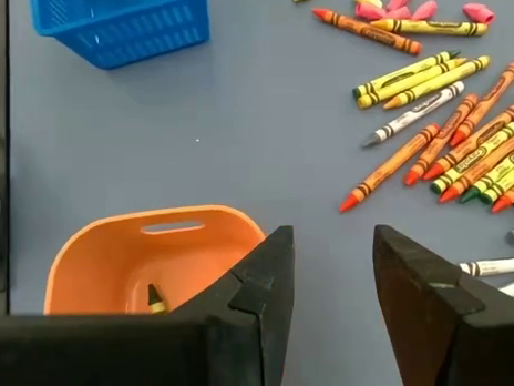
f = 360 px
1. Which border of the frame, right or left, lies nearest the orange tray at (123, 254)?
left
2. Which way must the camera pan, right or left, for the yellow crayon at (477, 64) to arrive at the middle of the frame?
right
